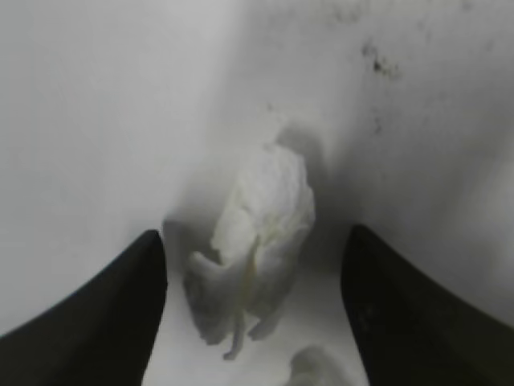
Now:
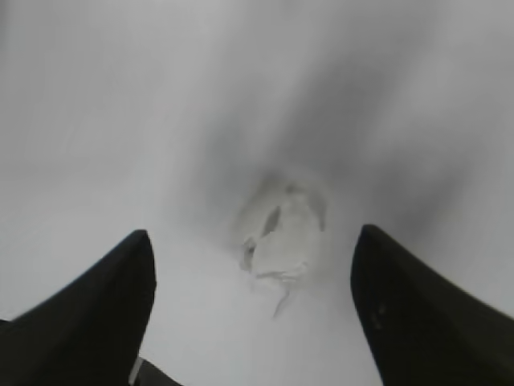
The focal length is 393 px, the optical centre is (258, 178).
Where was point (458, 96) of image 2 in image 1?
out of view
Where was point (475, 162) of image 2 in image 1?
out of view
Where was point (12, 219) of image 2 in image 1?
out of view
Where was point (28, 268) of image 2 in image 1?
out of view
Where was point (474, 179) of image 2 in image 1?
out of view
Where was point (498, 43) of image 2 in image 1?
out of view
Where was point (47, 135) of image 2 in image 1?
out of view
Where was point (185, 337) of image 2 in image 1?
out of view
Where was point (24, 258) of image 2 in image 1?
out of view
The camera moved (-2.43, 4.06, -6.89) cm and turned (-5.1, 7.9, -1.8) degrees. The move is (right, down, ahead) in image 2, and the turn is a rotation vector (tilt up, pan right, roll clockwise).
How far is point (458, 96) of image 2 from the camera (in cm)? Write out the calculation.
Same point in image 1: out of view, so can't triangulate
Depth by eye ≈ 19.0 cm
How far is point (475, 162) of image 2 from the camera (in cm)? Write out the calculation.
Same point in image 1: out of view, so can't triangulate
Depth by eye ≈ 20.5 cm
